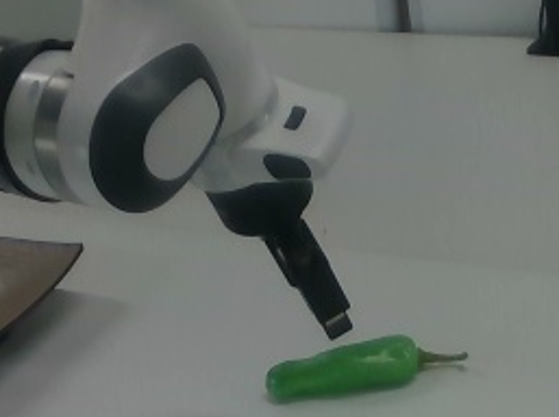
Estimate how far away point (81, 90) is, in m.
0.792
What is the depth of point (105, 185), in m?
0.800
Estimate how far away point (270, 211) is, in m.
0.951
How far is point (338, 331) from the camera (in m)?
1.025
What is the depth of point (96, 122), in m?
0.784
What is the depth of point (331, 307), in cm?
98.5
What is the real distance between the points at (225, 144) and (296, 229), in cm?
10.4
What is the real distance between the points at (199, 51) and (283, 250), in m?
0.189
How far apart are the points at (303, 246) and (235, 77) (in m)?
0.156
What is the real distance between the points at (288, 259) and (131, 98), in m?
0.226
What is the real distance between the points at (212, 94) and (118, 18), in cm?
7.4
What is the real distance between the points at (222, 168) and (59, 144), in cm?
13.9
